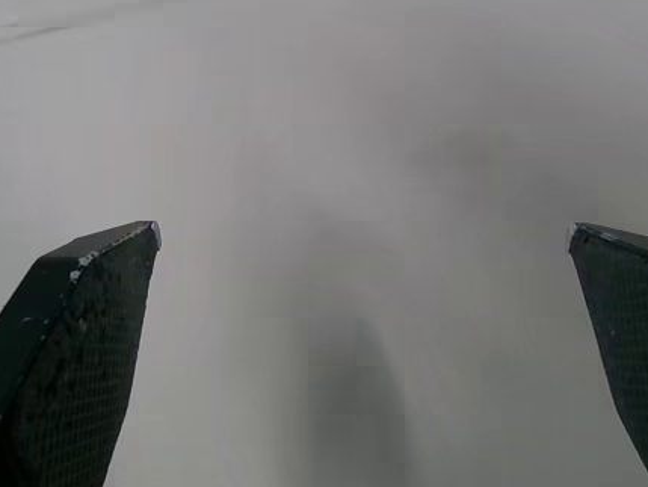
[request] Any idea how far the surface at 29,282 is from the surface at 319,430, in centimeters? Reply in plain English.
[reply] As the crow flies, the surface at 29,282 to the surface at 319,430 is 8.1 cm.
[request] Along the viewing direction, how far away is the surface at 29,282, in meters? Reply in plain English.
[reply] Looking through the camera, the surface at 29,282 is about 0.068 m away.
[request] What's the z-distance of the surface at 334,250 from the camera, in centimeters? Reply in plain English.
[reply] Looking through the camera, the surface at 334,250 is about 15.6 cm away.
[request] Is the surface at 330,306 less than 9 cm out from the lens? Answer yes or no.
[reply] No
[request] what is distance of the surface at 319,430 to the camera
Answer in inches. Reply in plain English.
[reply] The z-distance from the camera to the surface at 319,430 is 5.2 in.
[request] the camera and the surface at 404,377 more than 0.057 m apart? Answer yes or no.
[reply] Yes
